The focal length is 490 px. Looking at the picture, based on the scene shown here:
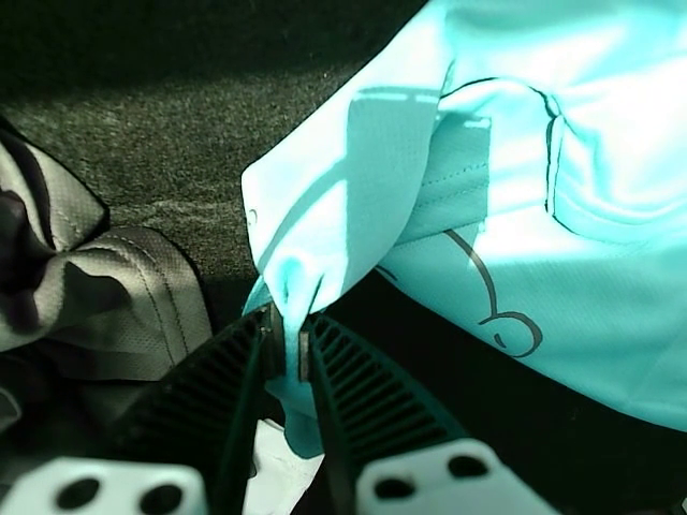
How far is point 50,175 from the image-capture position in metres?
0.150

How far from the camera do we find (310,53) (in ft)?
0.456

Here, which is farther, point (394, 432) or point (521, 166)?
point (521, 166)

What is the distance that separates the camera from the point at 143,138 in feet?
0.483

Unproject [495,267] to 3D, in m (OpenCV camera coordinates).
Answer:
(0.058, 0.006, 0.173)

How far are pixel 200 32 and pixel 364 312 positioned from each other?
0.109m

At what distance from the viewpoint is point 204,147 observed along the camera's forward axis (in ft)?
0.493

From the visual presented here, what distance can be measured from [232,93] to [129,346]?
0.105m

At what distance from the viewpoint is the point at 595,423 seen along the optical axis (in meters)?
0.225

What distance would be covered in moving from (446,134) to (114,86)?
3.86 inches

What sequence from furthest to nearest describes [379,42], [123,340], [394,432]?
[123,340] > [379,42] > [394,432]

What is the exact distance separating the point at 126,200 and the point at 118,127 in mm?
24

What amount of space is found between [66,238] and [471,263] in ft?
0.449

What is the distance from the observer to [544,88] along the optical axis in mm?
143

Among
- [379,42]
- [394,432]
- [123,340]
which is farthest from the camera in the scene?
[123,340]

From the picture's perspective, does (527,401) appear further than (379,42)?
Yes

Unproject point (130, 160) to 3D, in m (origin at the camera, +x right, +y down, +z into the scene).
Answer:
(-0.062, -0.027, 0.150)

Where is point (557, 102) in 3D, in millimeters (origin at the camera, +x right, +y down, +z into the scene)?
(67, -44, 145)

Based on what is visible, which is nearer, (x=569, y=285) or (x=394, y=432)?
(x=394, y=432)

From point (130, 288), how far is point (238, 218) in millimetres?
47

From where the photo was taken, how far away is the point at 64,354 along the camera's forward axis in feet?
0.611

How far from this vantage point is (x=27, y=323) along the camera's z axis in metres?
0.162

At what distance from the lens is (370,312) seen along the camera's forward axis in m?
0.184
